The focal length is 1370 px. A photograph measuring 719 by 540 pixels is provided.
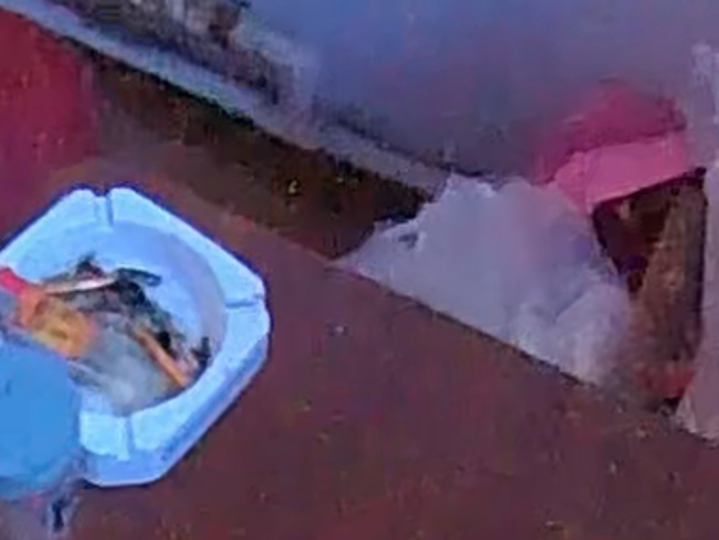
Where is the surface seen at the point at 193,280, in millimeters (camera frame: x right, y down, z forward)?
(-68, 4, 558)

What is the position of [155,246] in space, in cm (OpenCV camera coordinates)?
(-8.4, -1.0, 56.1)

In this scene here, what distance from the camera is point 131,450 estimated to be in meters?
0.512

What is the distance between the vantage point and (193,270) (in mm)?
558

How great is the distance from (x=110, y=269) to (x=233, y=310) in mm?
56

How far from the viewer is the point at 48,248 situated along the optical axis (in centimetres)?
55.9

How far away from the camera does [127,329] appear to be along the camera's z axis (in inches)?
21.73

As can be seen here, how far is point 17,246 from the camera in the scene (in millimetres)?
553

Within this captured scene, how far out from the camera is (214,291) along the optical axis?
0.555m

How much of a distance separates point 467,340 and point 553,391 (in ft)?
0.138

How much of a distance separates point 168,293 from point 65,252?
47 mm

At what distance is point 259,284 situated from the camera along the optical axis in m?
0.554

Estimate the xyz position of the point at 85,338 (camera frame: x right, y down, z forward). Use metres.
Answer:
(-0.108, 0.027, 0.536)

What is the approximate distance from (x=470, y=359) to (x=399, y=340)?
0.102 feet

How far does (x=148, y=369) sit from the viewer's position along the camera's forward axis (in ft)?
1.786

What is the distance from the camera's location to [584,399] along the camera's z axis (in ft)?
1.884
